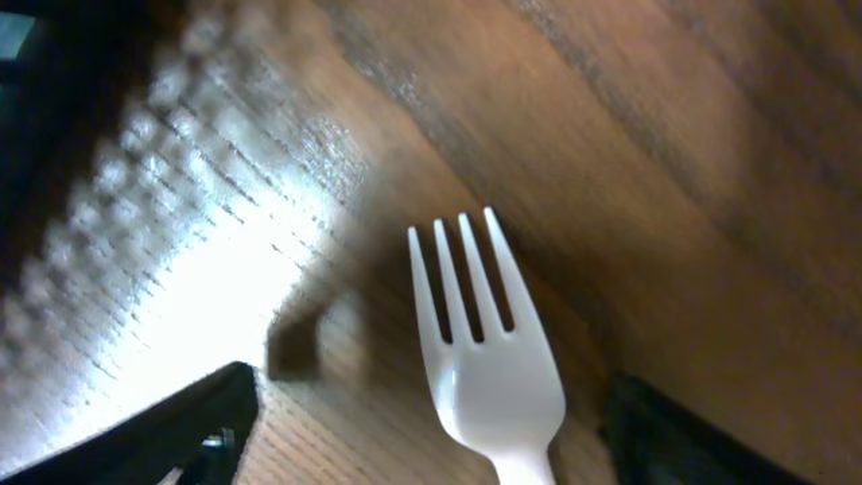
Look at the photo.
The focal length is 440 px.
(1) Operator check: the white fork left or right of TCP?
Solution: The answer is right.
